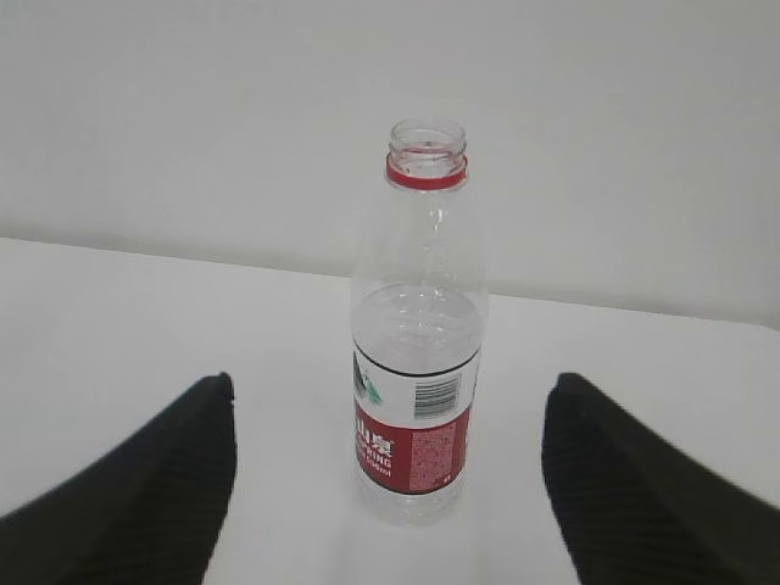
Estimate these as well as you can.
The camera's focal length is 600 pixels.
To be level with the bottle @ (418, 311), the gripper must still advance 12.1 cm.
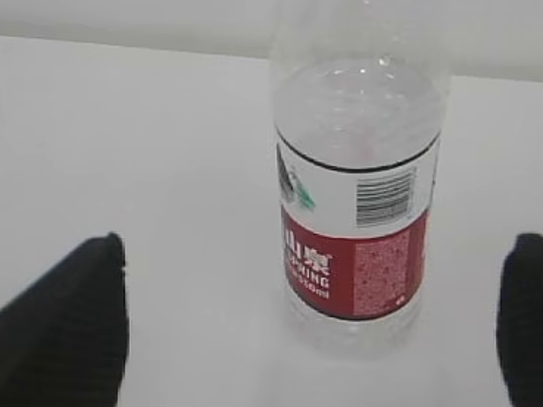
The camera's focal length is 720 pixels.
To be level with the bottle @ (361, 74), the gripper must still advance 11.6 cm.
